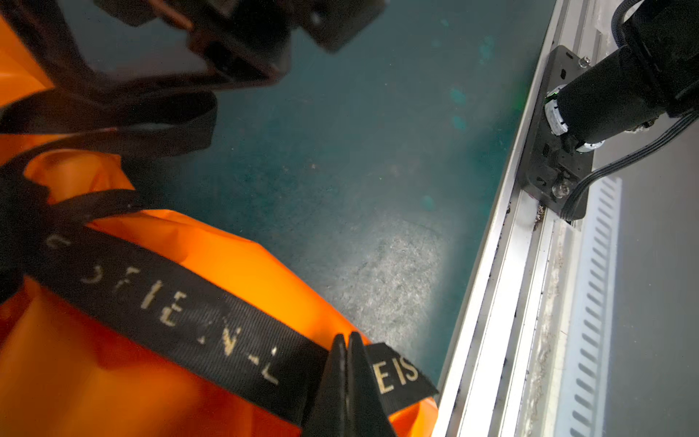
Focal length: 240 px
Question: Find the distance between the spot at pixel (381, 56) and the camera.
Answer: 221 mm.

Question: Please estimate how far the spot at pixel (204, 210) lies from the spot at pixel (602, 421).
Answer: 308 mm.

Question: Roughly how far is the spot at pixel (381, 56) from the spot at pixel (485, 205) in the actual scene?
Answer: 154 mm.

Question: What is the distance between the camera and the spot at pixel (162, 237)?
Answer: 94 mm.

